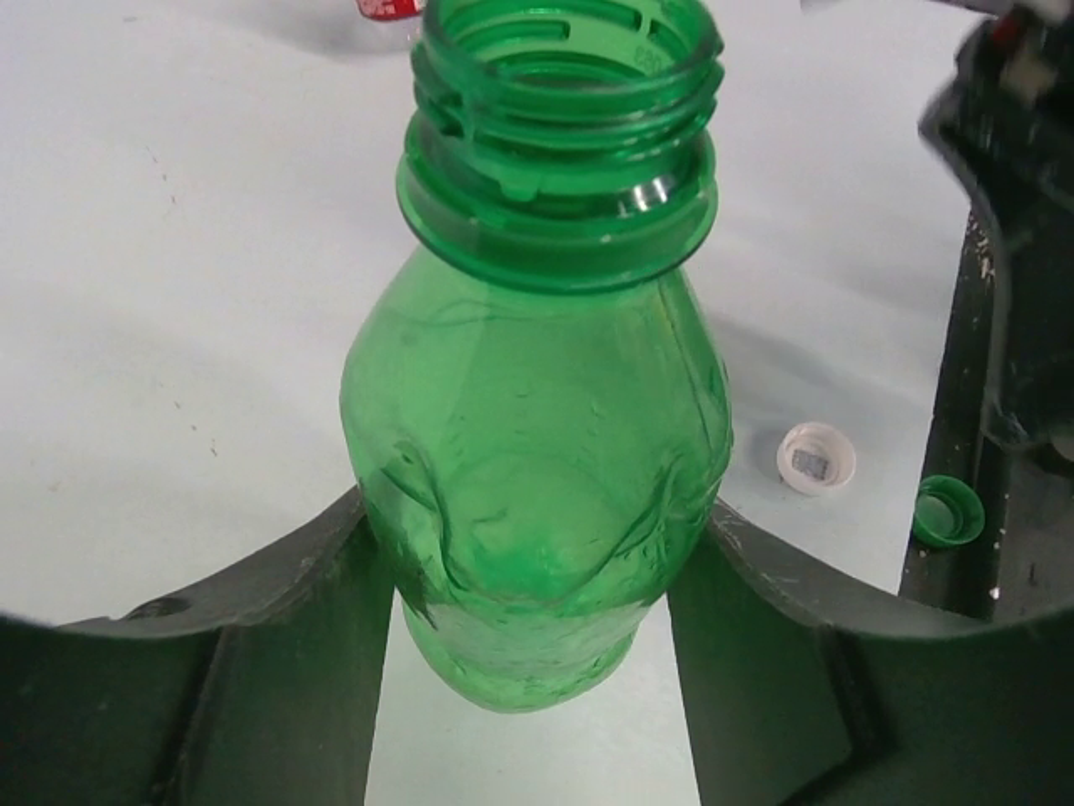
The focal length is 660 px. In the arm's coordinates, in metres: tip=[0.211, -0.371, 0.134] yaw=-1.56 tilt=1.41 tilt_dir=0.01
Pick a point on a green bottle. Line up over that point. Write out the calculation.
Green bottle: pixel (534, 402)
Where the gripper would land: (535, 610)
Error right in the picture ≈ 0.001 m
Error up in the picture ≈ -0.019 m (measured in the arm's xy plane; from this camera angle, the point appears above the landing spot)
Picture right, in the arm's axes = (cos(yaw), sin(yaw)) = (cos(-1.56), sin(-1.56)) = (0.011, -1.000)
Picture up, in the arm's axes = (-sin(yaw), cos(yaw)) = (1.000, 0.011)
Move = error right · picture right + error up · picture up = 0.001 · (0.011, -1.000) + (-0.019) · (1.000, 0.011) = (-0.019, -0.001) m
Goal = tip + move = (0.211, -0.371) + (-0.019, -0.001) = (0.192, -0.372) m
Distance to move = √((-0.019)² + (-0.001)²) = 0.019 m
Lined up already (within 0.02 m)? 0.019 < 0.02, so yes
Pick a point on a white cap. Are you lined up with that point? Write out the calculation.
White cap: pixel (814, 457)
Where the gripper would land: (535, 610)
Error right in the picture ≈ 0.121 m
Error up in the picture ≈ 0.064 m
Picture right, in the arm's axes = (cos(yaw), sin(yaw)) = (cos(-1.56), sin(-1.56)) = (0.011, -1.000)
Picture up, in the arm's axes = (-sin(yaw), cos(yaw)) = (1.000, 0.011)
Move = error right · picture right + error up · picture up = 0.121 · (0.011, -1.000) + 0.064 · (1.000, 0.011) = (0.065, -0.120) m
Goal = tip + move = (0.211, -0.371) + (0.065, -0.120) = (0.276, -0.491) m
Distance to move = √(0.065² + (-0.120)²) = 0.136 m
Lined up (within 0.02 m)? 0.136 ≥ 0.02, so no
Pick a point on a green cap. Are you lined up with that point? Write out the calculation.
Green cap: pixel (948, 511)
Where the gripper would land: (535, 610)
Error right in the picture ≈ 0.179 m
Error up in the picture ≈ 0.043 m
Picture right, in the arm's axes = (cos(yaw), sin(yaw)) = (cos(-1.56), sin(-1.56)) = (0.011, -1.000)
Picture up, in the arm's axes = (-sin(yaw), cos(yaw)) = (1.000, 0.011)
Move = error right · picture right + error up · picture up = 0.179 · (0.011, -1.000) + 0.043 · (1.000, 0.011) = (0.045, -0.179) m
Goal = tip + move = (0.211, -0.371) + (0.045, -0.179) = (0.256, -0.550) m
Distance to move = √(0.045² + (-0.179)²) = 0.185 m
Lined up (within 0.02 m)? 0.185 ≥ 0.02, so no
